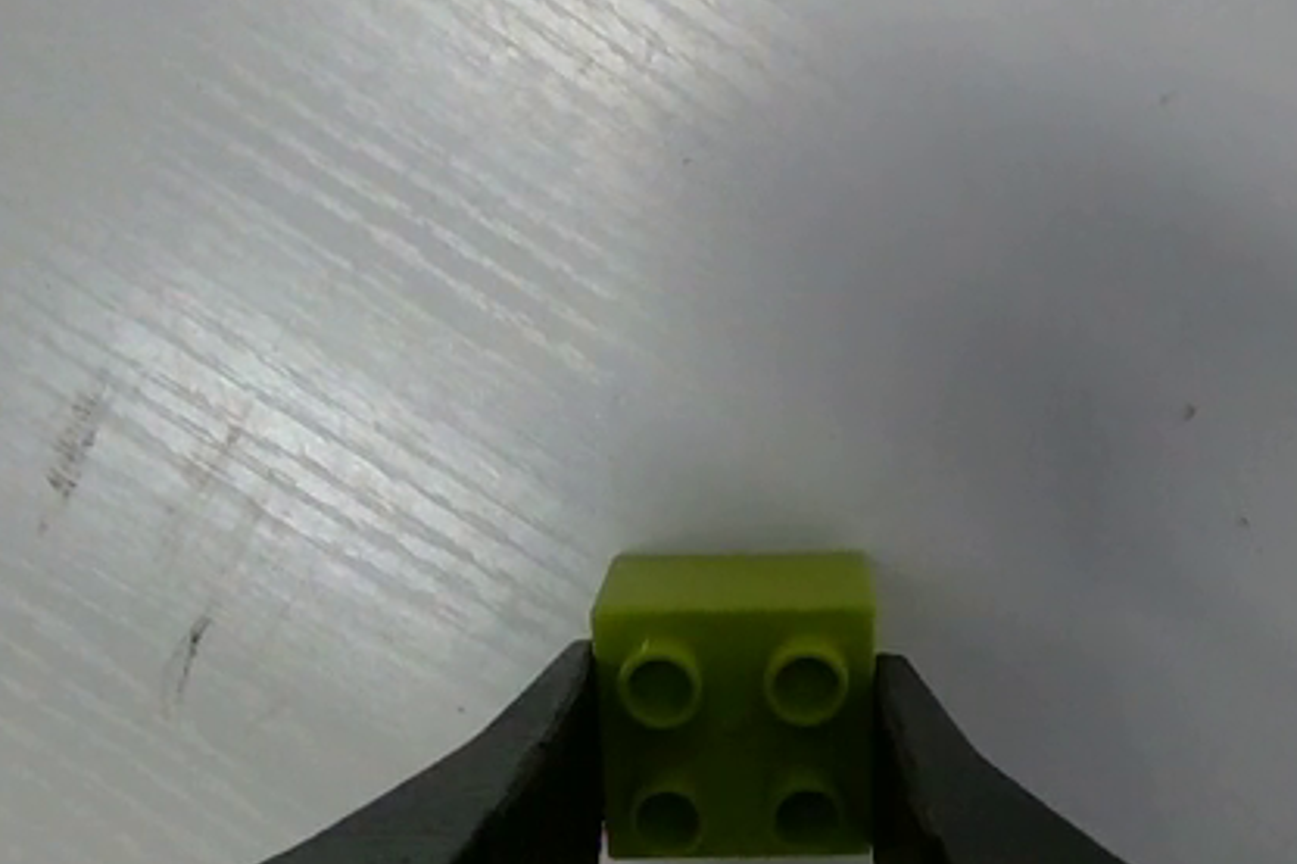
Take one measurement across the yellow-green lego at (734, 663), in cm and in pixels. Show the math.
Actual size ≈ 3.4 cm
Edges: (734, 556), (734, 856)
Size in pixels = 856 - 556 = 300 px
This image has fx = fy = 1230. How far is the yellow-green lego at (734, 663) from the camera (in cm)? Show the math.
Distance = focal length * actual size / size in pixels = 1230 * 3.4 / 300 = 13.9 cm
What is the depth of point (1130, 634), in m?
0.153
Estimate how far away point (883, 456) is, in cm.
14.7
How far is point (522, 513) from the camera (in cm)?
14.9
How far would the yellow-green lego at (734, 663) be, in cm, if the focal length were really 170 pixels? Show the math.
Distance = focal length * actual size / size in pixels = 170 * 3.4 / 300 = 1.9 cm
